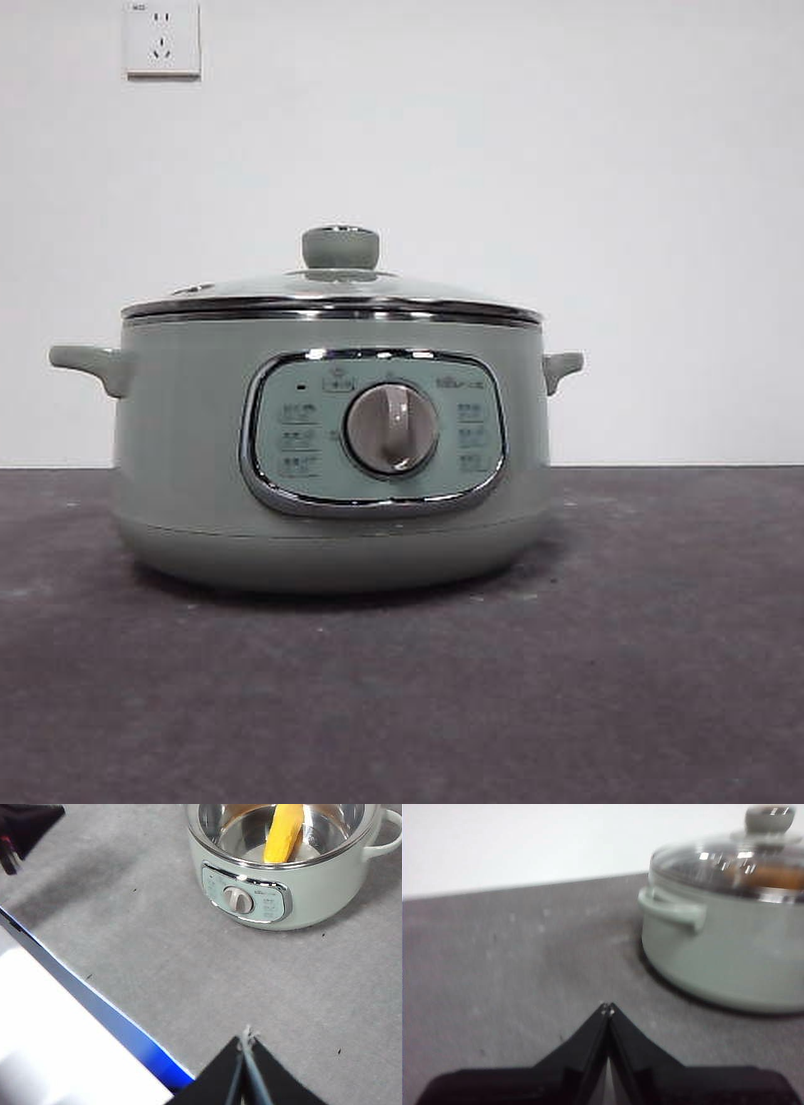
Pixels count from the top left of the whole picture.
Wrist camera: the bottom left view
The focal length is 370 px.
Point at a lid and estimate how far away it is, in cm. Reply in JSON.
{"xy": [224, 810], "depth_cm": 49.7}
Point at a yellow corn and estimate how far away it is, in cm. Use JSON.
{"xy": [283, 830], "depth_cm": 49.2}
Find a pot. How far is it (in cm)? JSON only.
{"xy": [278, 884], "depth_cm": 40.0}
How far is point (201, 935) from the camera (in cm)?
52.1
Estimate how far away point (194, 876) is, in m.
0.57
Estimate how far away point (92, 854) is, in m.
0.61
